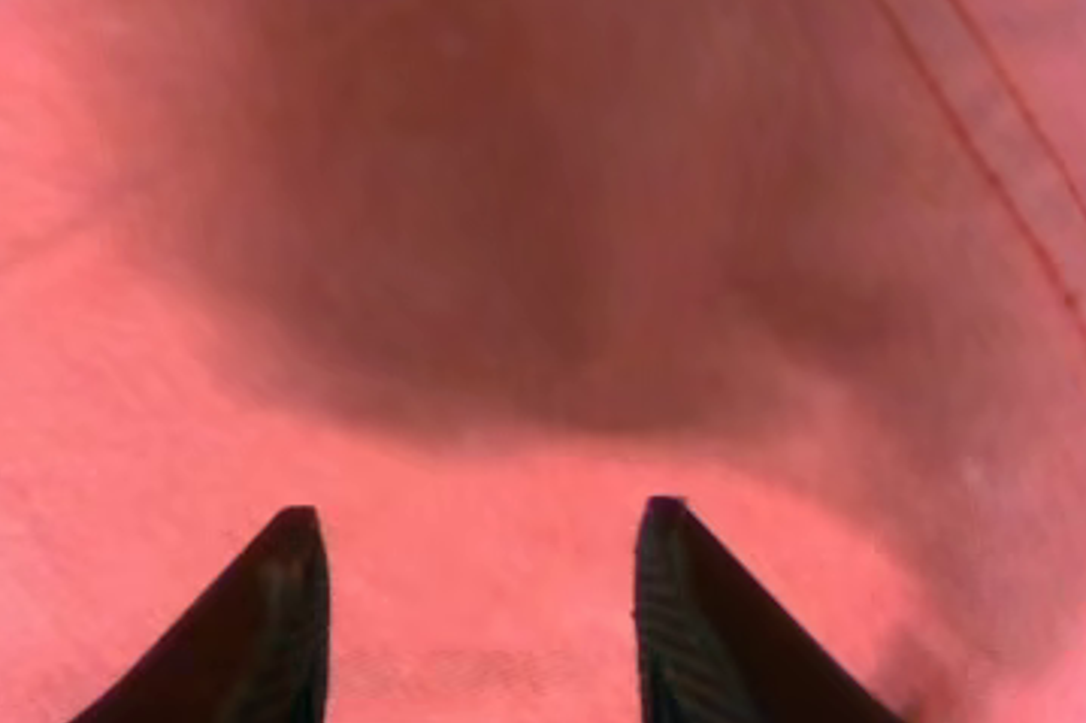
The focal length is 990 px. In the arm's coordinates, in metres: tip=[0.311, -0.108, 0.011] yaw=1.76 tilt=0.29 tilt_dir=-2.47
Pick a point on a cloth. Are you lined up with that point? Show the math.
Cloth: pixel (400, 104)
Going straight down, the gripper lands at: (502, 478)
Error right in the image ≈ -0.012 m
Error up in the image ≈ 0.045 m
Image right, in the arm's axes = (cos(yaw), sin(yaw)) = (cos(1.76), sin(1.76)) = (-0.188, 0.982)
Image up, in the arm's axes = (-sin(yaw), cos(yaw)) = (-0.982, -0.188)
Move = error right × image right + error up × image up = -0.012 × (-0.188, 0.982) + 0.045 × (-0.982, -0.188) = (-0.042, -0.020) m
Goal = tip + move = (0.311, -0.108) + (-0.042, -0.020) = (0.269, -0.128) m
Length of the move = √((-0.042)² + (-0.020)²) = 0.047 m
Lined up (within 0.02 m)? 0.047 ≥ 0.02, so no
